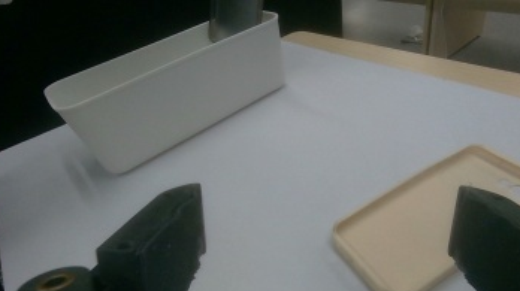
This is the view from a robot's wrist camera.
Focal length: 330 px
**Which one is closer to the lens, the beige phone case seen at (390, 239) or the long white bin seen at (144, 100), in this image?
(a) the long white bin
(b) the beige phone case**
(b)

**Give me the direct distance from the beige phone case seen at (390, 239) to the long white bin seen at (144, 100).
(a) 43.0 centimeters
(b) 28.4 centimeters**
(b)

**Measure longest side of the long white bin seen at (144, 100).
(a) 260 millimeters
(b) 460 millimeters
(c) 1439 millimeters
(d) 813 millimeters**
(a)

